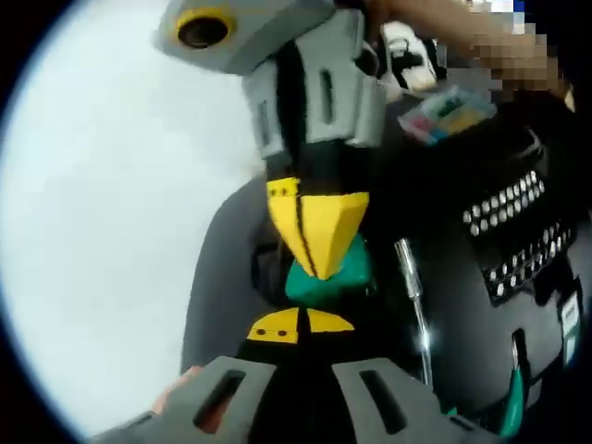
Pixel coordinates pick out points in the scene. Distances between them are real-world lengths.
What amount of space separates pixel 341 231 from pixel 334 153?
0.109 ft

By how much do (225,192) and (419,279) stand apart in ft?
1.555

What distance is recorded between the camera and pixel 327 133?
0.072 metres

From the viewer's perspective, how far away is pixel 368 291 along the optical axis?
101mm

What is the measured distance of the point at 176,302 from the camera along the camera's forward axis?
10.67 inches

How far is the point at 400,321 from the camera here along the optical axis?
0.270 ft

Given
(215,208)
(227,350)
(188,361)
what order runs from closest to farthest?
1. (227,350)
2. (188,361)
3. (215,208)

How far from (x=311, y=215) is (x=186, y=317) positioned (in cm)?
31.3

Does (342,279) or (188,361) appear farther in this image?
(188,361)

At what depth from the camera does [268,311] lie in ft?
0.508

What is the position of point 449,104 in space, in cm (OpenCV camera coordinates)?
(16.5, -13.0, 14.0)

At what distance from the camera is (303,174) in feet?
0.286

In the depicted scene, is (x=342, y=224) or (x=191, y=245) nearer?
(x=342, y=224)

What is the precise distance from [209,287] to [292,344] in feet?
0.739

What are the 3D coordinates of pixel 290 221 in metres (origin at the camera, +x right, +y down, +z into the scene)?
(-0.005, 0.000, 0.099)

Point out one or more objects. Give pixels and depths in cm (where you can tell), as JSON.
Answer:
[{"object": "chrome rod", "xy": [414, 301], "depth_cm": 8.1}, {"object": "white table", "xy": [121, 232]}, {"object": "open black toolbox", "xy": [462, 304]}]

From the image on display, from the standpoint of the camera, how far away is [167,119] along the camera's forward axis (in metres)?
0.354

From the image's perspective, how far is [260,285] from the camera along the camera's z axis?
7.01 inches
